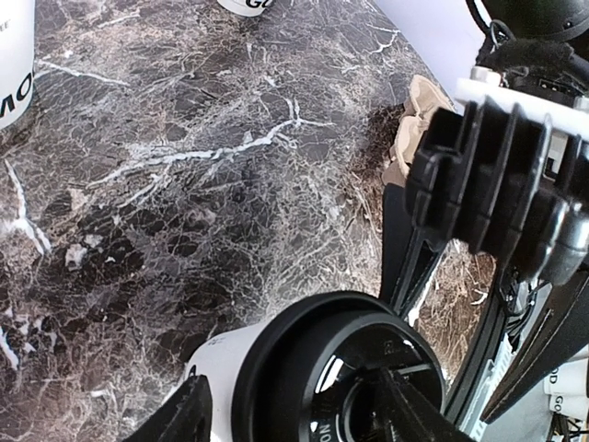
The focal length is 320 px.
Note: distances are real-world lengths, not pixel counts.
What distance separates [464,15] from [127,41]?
0.584m

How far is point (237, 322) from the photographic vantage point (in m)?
0.201

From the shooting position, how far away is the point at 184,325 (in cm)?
18.2

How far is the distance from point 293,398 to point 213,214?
155 mm

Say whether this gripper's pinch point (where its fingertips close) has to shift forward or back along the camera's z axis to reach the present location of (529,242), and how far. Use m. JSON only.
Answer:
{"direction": "back", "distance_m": 0.055}

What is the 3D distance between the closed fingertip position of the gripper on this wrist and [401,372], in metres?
0.039

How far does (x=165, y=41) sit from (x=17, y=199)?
17.8 centimetres

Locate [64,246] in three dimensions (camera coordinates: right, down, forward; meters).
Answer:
(-0.133, 0.014, 0.157)

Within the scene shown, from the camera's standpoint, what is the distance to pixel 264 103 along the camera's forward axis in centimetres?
26.6

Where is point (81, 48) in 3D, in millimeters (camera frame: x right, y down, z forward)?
(-165, -140, 190)

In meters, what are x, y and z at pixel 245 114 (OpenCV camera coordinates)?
(-0.035, -0.090, 0.252)

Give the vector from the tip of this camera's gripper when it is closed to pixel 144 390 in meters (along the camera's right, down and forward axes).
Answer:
(-0.087, 0.046, 0.065)

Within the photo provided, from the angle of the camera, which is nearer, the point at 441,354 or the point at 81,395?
the point at 81,395

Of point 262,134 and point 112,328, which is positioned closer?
point 112,328

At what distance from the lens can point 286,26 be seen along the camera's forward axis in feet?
1.050

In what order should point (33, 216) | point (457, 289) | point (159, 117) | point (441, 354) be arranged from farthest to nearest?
point (457, 289) > point (441, 354) > point (159, 117) > point (33, 216)

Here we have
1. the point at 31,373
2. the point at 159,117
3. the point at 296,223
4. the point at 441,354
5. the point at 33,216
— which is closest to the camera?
the point at 31,373

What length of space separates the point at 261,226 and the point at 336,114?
0.512 ft

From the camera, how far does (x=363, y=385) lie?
0.088 meters

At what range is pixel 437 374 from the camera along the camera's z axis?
10.3 cm

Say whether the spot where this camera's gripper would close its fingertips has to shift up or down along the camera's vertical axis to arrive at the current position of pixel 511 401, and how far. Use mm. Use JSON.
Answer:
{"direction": "down", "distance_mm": 20}

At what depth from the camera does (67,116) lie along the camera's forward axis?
174mm

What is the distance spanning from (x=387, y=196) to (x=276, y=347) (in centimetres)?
8.0

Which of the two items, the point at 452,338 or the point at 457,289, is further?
the point at 457,289

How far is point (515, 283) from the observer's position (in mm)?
420

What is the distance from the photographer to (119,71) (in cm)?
20.3

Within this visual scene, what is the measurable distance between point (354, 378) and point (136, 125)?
20.7 cm
